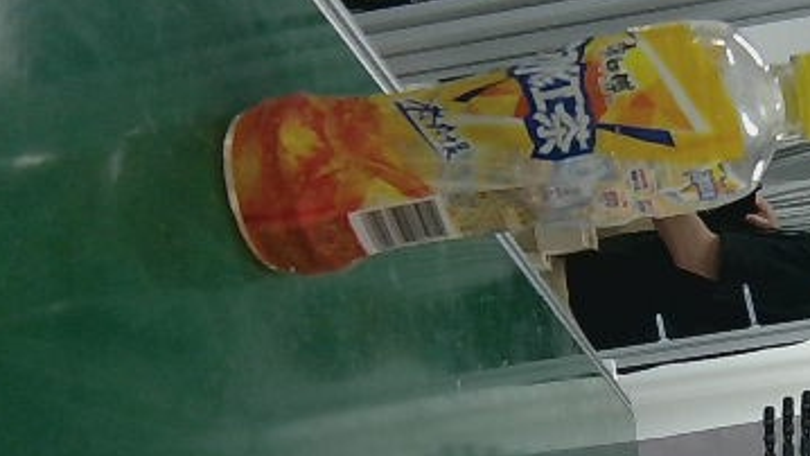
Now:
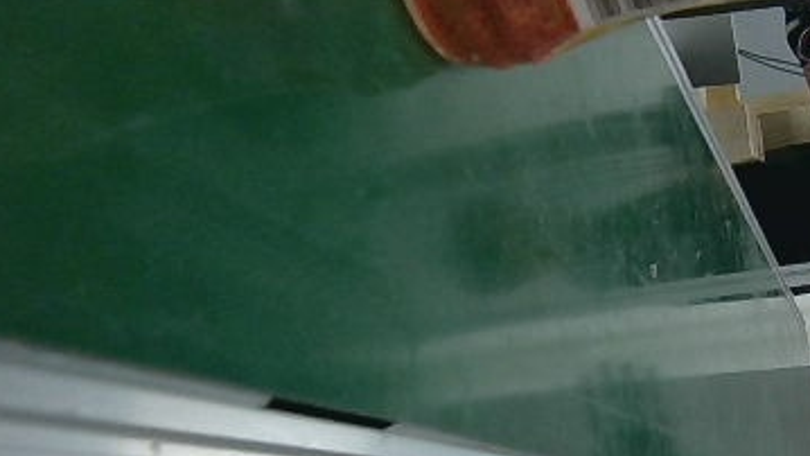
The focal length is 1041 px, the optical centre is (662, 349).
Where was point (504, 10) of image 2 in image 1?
[314, 246]
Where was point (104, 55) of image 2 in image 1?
[70, 334]
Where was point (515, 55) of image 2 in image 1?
[323, 269]
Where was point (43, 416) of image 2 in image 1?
out of view
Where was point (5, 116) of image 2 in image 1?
[25, 381]
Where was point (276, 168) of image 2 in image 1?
[163, 375]
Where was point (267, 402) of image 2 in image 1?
out of view
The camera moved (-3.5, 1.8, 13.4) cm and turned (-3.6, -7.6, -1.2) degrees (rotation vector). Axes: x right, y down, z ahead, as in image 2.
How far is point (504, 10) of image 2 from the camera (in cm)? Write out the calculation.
Match in image 1: (314, 246)
Lens distortion: small
Without the rotation = (314, 246) rotated by (3.6, 7.6, 1.2) degrees = (462, 178)
Shift in y = 178 - 10 = 168 px
Pixels from centre = 178 - 349 = -171 px
Depth = (focal length * move down - pixels from centre * move ahead) / shift = (1041 * 1.8 - (-171) * 13.4) / 168 = (1873.8 - (-2291.4)) / 168 = 4165.2 / 168 = 24.8 cm
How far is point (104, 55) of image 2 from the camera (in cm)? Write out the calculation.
Match in image 1: (70, 334)
Lens distortion: small
Without the rotation = (70, 334) rotated by (3.6, 7.6, 1.2) degrees = (240, 261)
Shift in y = 261 - 55 = 206 px
Pixels from centre = 261 - 349 = -88 px
Depth = (focal length * move down - pixels from centre * move ahead) / shift = (1041 * 1.8 - (-88) * 13.4) / 206 = (1873.8 - (-1179.2)) / 206 = 3053 / 206 = 14.8 cm
